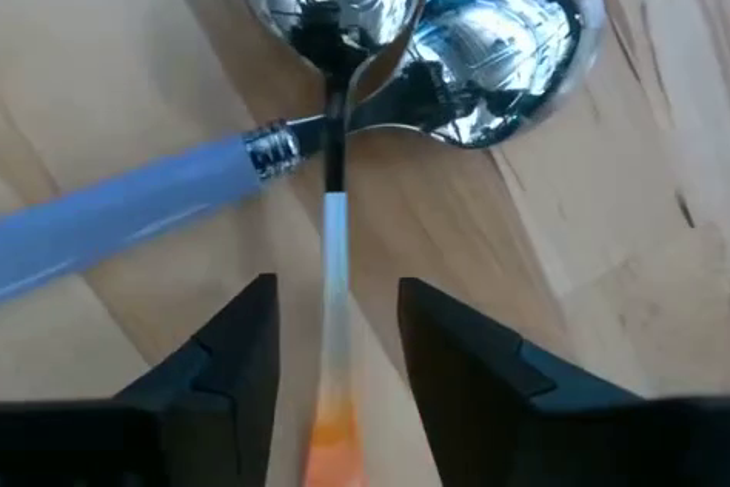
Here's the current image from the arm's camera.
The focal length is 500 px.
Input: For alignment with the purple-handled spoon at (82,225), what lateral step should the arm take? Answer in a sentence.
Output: Lining my fingers up with the purple-handled spoon at (82,225) takes a sideways move of 2.2 inches to the left.
